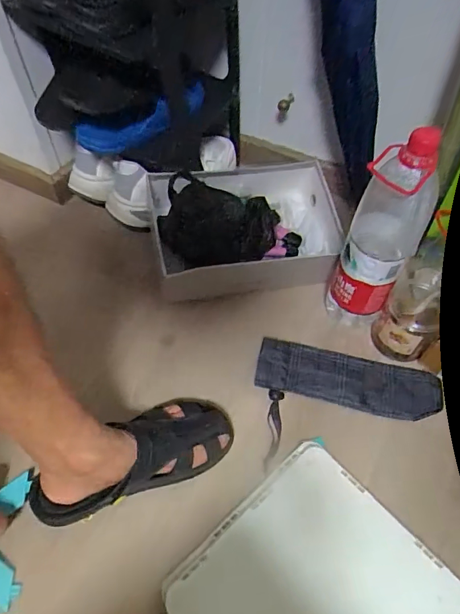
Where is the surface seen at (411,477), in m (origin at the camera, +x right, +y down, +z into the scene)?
(0.226, 0.212, 0.544)

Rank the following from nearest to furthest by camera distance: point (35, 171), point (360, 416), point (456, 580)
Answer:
1. point (456, 580)
2. point (360, 416)
3. point (35, 171)

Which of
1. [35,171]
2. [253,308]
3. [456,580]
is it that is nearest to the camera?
[456,580]

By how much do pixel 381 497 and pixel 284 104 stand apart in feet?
2.03

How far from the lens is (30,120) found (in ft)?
2.37

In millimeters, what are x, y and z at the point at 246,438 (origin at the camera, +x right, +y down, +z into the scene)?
(23, 179, 597)

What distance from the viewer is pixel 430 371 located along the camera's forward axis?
0.64 meters

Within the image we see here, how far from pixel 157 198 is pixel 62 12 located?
263 mm

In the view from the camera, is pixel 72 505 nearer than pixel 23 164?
Yes

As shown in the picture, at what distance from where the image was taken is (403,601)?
478 mm

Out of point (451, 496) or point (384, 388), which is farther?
point (384, 388)

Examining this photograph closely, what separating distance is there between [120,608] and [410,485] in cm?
36.4

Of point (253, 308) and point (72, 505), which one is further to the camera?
point (253, 308)

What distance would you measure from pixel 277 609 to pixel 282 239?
50.3 centimetres

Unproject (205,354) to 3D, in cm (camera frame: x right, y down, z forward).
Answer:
(-3.6, 7.1, 65.2)

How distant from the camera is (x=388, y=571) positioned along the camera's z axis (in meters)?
0.49

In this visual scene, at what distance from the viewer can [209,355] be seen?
0.65 metres

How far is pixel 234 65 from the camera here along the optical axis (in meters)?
0.71

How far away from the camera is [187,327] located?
67.2 centimetres

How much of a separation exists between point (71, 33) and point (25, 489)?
0.60 m

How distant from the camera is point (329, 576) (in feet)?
1.63

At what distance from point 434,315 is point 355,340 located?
12.7cm

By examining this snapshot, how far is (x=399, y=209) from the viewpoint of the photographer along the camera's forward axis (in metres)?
0.57
